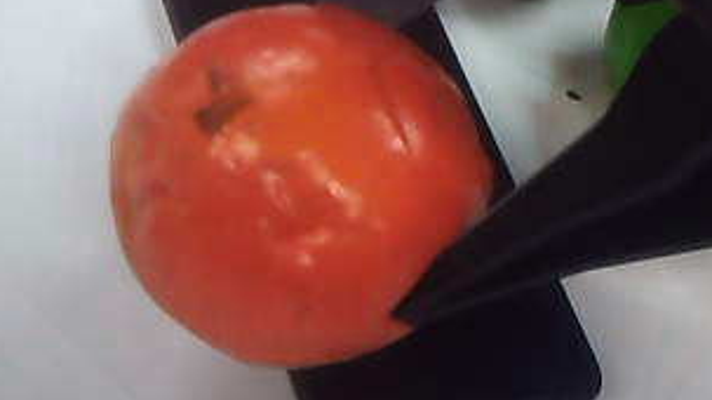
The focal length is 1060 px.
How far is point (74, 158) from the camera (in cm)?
29.0
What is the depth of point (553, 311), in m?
0.290
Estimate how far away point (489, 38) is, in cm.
34.6
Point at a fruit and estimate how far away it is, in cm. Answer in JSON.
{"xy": [299, 187], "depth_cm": 19.2}
